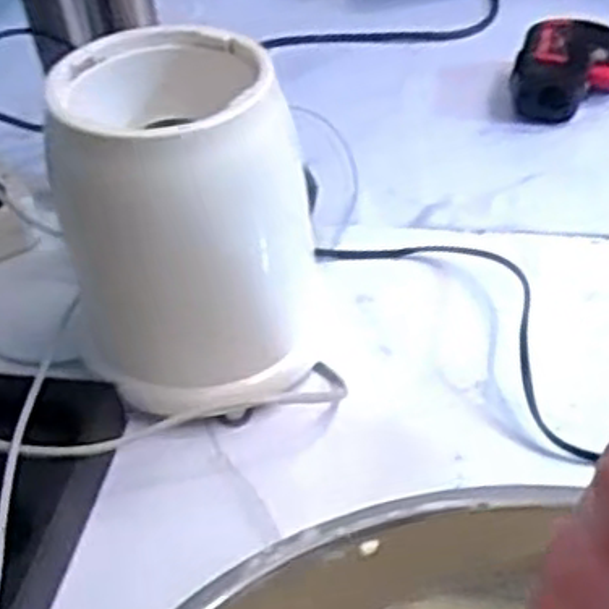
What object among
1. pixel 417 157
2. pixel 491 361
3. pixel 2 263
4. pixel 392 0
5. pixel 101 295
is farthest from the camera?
pixel 392 0

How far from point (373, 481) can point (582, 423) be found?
11.6 cm

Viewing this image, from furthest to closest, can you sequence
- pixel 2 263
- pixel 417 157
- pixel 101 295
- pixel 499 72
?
pixel 499 72 > pixel 417 157 > pixel 2 263 > pixel 101 295

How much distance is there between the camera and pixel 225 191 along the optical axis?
46.6 centimetres

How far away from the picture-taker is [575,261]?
24.56 inches

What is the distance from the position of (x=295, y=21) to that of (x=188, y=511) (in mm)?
532

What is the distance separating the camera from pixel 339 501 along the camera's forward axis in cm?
49.3

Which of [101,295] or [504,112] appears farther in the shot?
[504,112]

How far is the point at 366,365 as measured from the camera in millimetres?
566

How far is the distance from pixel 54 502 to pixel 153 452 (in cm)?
6.6

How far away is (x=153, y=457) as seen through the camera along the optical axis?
1.705 ft

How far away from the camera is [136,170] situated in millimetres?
445

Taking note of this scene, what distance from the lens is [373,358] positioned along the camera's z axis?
570 millimetres

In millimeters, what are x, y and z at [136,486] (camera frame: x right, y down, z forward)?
(-86, 93, 508)

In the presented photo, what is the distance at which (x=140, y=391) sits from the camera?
0.521 m

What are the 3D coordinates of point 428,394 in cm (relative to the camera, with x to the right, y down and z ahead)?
(6.8, 5.0, 54.3)

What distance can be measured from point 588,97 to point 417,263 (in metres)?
0.233

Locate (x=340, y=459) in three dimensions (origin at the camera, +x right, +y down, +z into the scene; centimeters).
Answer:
(1.9, 8.1, 51.2)

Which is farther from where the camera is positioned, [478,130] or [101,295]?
[478,130]

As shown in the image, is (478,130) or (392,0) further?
(392,0)

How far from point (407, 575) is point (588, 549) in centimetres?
19.7

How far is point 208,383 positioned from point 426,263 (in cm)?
18.0

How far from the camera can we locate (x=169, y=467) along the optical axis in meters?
0.516
